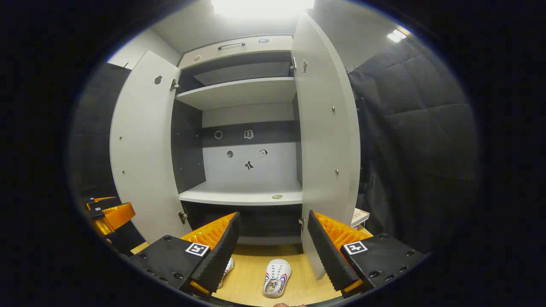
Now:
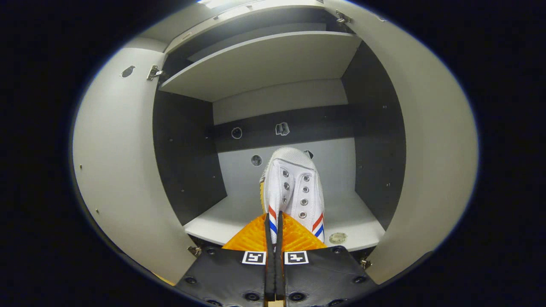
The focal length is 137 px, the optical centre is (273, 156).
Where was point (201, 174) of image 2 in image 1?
[192, 160]
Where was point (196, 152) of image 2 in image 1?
[191, 145]
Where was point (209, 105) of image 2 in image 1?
[200, 112]
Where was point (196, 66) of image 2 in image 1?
[204, 90]
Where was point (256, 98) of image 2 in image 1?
[234, 112]
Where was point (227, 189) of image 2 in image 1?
[206, 174]
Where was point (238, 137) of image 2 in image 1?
[219, 137]
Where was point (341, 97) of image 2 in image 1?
[290, 115]
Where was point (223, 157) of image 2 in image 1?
[206, 151]
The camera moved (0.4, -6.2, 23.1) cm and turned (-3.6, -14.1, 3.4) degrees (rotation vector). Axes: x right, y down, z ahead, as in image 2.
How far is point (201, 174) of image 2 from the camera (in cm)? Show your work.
In image 1: (192, 160)
Lens distortion: too large to triangulate
Depth by eye ≈ 38.5 cm
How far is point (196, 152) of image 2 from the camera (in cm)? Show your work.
In image 1: (191, 145)
Lens distortion: too large to triangulate
Depth by eye ≈ 37.9 cm
